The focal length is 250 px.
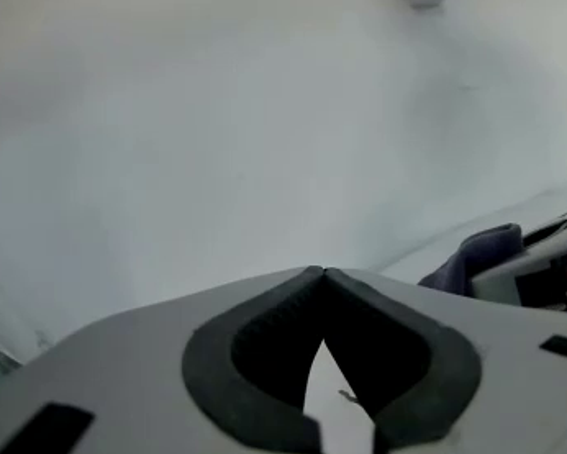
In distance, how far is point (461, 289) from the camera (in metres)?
0.123

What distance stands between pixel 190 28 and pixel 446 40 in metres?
0.633

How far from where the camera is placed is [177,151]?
56.5 cm

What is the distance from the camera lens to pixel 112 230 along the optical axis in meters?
0.671

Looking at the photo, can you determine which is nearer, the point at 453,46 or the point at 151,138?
the point at 453,46

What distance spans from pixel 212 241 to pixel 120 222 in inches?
11.20

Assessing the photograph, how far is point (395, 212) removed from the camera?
524mm

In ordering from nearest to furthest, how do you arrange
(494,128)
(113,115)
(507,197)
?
(494,128), (507,197), (113,115)

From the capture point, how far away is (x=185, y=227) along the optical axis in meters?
0.620

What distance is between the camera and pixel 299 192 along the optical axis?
0.545 m

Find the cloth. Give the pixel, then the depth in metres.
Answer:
(484,258), 0.121 metres

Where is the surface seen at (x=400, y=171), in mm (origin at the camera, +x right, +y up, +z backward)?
(257, 113, -494)

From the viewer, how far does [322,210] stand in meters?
0.549

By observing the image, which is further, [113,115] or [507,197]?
[113,115]

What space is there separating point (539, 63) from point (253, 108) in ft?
2.545

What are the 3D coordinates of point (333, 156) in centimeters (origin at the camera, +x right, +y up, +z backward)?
(10.7, 14.9, -50.8)

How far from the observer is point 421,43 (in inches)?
15.41

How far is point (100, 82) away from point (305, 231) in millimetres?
694
